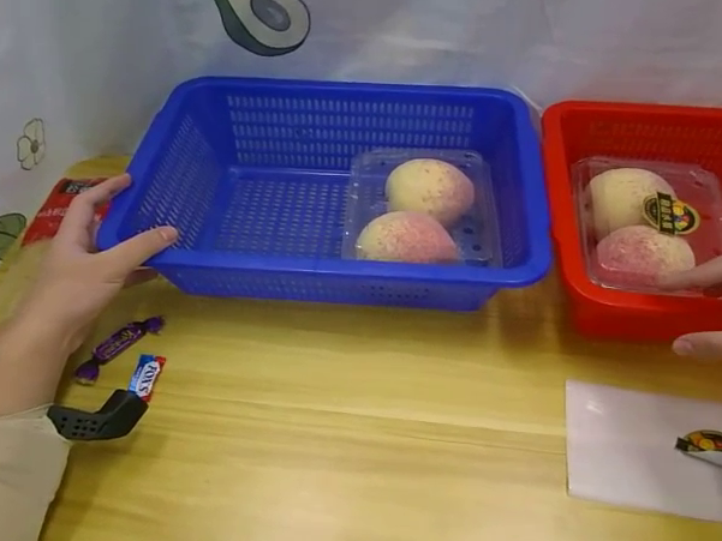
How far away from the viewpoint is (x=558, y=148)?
495 millimetres

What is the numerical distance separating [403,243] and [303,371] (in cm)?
14.7

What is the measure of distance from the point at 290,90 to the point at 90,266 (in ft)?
0.974

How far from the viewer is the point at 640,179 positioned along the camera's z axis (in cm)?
50.2

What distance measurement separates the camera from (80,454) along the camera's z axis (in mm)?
430

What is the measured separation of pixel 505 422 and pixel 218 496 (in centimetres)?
22.8

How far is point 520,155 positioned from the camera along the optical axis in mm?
501

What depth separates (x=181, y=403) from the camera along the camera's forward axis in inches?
17.98

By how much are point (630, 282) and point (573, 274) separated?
72mm

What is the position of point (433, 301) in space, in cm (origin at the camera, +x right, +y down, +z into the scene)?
(6.4, 3.0, 48.5)

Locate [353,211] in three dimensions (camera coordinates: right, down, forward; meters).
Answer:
(-0.006, -0.059, 0.511)

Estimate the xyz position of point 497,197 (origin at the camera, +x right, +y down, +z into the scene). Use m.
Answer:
(0.123, -0.073, 0.506)

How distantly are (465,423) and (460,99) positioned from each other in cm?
34.7

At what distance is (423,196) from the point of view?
0.512m

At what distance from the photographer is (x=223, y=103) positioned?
0.590 metres

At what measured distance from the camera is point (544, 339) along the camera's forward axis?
489mm

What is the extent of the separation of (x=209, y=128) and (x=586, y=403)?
466 mm

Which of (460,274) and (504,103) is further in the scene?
(504,103)

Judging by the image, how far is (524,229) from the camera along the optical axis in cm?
44.8
